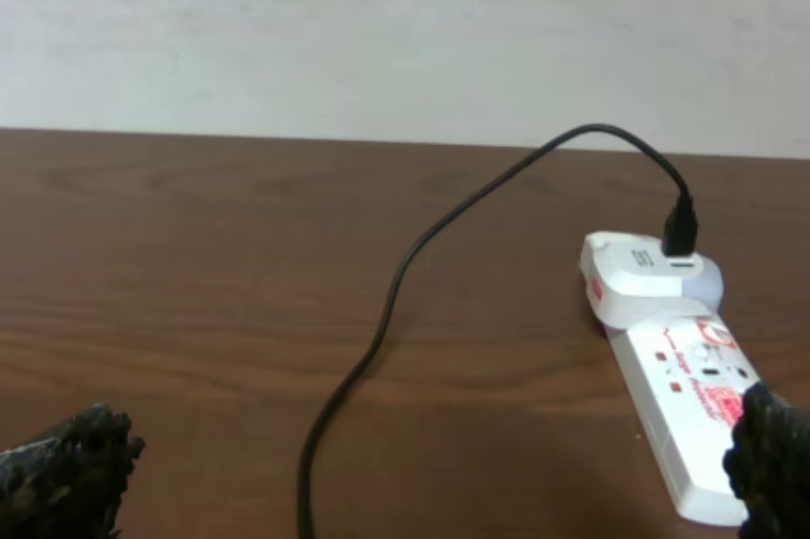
Measuring in pixels up from the bottom edge of the photo, is the white socket seen at (x=683, y=376) at a lesser height than the black charger seen at (x=679, y=231)?

yes

To move the white socket seen at (x=683, y=376) to the centre of the picture, should it be slid left or right?

left

Does dragging the white socket seen at (x=683, y=376) leftward take it away from the middle of the image?

no

